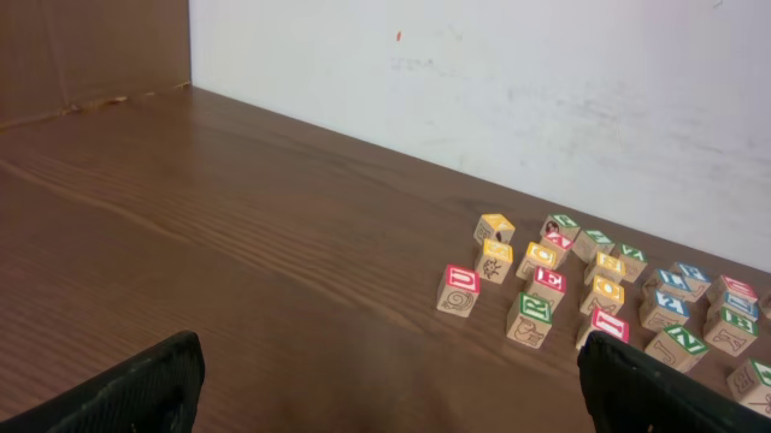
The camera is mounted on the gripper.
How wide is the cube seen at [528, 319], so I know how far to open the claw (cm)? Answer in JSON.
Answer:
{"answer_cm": 3.5}
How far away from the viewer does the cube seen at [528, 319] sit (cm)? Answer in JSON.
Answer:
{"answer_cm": 32.3}
